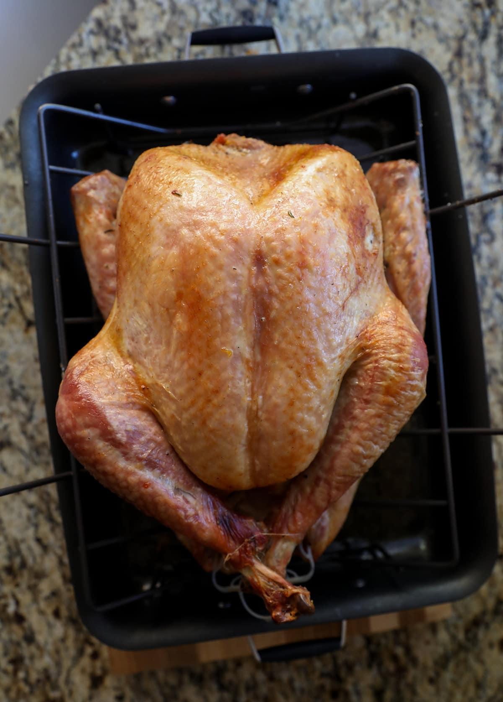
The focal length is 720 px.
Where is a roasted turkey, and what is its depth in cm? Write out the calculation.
Location: (249, 342)
Edges: (217, 563), (270, 145)
Size in pixels = sqrt((270 - 217)^2 + (563 - 145)^2) = 421 px
Physical size ≈ 26.9 cm
Distance = focal length * physical size / size in pixels = 720 * 26.9 / 421 = 46.0 cm
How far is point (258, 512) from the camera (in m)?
0.492
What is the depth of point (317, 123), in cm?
58.5
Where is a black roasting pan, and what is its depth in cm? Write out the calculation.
Location: (418, 469)
Edges: (212, 37), (330, 646)
Size in pixels = sqrt((330 - 212)^2 + (646 - 37)^2) = 620 px
Physical size ≈ 47.3 cm
Distance = focal length * physical size / size in pixels = 720 * 47.3 / 620 = 54.9 cm
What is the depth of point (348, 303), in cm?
46.0
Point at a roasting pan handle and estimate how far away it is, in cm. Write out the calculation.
Location: (234, 36)
Edges: (187, 39), (280, 34)
Size in pixels = sqrt((280 - 187)^2 + (39 - 34)^2) = 93 px
Physical size ≈ 7.2 cm
Distance = focal length * physical size / size in pixels = 720 * 7.2 / 93 = 55.7 cm
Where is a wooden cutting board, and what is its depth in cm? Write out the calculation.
Location: (262, 642)
Edges: (111, 665), (450, 611)
Size in pixels = sqrt((450 - 111)^2 + (665 - 611)^2) = 343 px
Physical size ≈ 27.4 cm
Distance = focal length * physical size / size in pixels = 720 * 27.4 / 343 = 57.5 cm
